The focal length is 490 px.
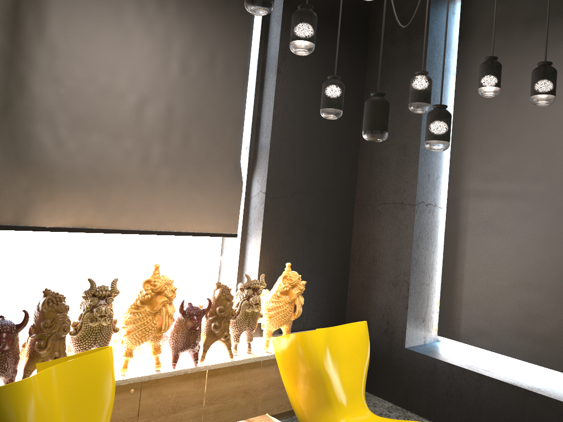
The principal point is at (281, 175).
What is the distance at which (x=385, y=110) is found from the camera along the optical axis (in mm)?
2298

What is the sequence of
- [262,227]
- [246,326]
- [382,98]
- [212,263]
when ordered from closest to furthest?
[382,98]
[246,326]
[262,227]
[212,263]

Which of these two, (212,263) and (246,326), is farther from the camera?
(212,263)

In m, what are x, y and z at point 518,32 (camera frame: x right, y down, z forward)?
(1.99, -1.20, 4.09)

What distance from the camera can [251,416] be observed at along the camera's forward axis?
343cm

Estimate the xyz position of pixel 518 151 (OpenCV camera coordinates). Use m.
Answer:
(1.94, -0.20, 3.98)

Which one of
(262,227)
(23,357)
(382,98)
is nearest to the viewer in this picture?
(382,98)

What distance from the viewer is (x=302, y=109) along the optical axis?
4237 mm

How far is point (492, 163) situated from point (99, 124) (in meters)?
3.16

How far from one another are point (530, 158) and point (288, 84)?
6.74ft

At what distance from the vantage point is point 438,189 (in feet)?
14.4

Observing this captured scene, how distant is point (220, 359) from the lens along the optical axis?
3.29 metres

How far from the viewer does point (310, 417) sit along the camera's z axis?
2.87 metres

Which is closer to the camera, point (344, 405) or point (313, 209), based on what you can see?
point (344, 405)

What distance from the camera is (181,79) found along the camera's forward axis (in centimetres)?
372

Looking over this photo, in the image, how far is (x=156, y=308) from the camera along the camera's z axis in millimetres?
2842

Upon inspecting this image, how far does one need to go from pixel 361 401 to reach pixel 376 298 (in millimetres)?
1459

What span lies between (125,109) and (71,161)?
53cm

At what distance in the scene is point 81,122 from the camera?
3.24 m

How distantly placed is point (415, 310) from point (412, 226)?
73cm

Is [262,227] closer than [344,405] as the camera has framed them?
No

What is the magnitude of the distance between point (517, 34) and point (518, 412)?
2941 mm

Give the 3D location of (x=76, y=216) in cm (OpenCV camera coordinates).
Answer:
(-136, 27, 324)
